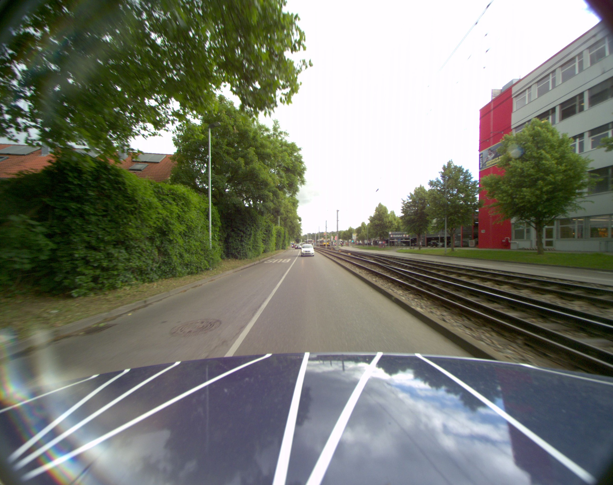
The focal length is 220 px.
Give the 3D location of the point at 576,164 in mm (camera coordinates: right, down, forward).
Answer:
(22195, -6580, 17747)

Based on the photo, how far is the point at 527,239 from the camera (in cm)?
2772

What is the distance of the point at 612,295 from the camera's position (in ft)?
19.1

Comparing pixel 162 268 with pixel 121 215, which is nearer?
pixel 121 215

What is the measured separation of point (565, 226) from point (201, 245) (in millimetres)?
36208

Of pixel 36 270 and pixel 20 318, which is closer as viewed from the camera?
pixel 20 318

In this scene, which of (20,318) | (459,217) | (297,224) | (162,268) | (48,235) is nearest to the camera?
(20,318)

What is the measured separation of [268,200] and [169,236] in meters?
8.80

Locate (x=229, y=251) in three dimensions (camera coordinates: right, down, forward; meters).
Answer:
(-6.48, 0.58, 17.82)

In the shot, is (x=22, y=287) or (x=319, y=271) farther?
(x=319, y=271)

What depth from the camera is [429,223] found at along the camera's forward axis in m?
38.1

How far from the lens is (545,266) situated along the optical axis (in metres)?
16.6

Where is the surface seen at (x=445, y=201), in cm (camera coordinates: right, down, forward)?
(1880, -590, 2937)

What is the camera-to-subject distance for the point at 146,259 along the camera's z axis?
7.55 m

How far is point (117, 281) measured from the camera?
21.2 ft

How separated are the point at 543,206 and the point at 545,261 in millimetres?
4577

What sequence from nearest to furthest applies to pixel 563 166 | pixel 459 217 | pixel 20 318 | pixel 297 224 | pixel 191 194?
pixel 20 318
pixel 191 194
pixel 563 166
pixel 459 217
pixel 297 224

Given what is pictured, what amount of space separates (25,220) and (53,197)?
2.67ft

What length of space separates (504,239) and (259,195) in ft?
115

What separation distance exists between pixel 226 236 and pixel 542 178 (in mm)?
29846

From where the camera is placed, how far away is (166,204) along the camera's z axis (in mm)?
8303

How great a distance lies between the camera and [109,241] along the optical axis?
6219 millimetres

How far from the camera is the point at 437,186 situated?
31517mm
